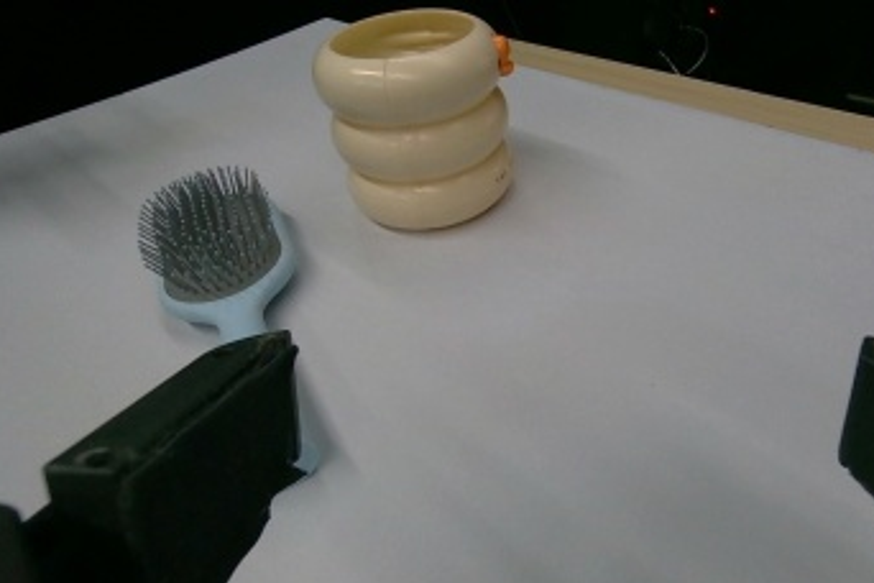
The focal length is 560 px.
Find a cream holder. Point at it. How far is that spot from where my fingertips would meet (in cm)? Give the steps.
Where the fingertips would meet: at (557, 339), depth: about 11.2 cm
Cream holder: at (410, 67), depth: about 26.8 cm
Ahead = object depth - fingertip depth = 26.8 - 11.2 = 15.6 cm
Right of the fingertips: about -5.9 cm
Down from the fingertips: about -12.2 cm
Total distance = sqrt(ahead^2 + right^2 + down^2) = sqrt(15.6^2 + (-5.9)^2 + (-12.2)^2) = 20.7 cm
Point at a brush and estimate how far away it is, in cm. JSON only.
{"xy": [213, 241], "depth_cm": 29.6}
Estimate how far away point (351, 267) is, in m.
0.313
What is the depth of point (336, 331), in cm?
27.7
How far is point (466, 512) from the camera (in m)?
0.201
